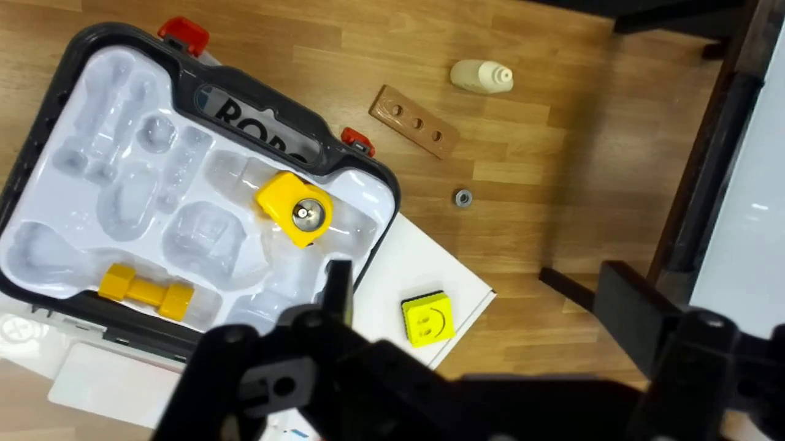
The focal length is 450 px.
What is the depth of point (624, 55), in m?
0.613
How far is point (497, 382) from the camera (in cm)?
9.7
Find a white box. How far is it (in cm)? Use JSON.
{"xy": [80, 223], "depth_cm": 35.1}
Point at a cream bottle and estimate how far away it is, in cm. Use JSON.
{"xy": [472, 75], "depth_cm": 50.5}
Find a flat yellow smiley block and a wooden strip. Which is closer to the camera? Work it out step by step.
Flat yellow smiley block: pixel (429, 319), depth ≈ 48.5 cm
Wooden strip: pixel (423, 136), depth ≈ 56.7 cm
Compare the depths: 48.5 < 56.7
Answer: flat yellow smiley block
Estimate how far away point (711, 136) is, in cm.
43.3
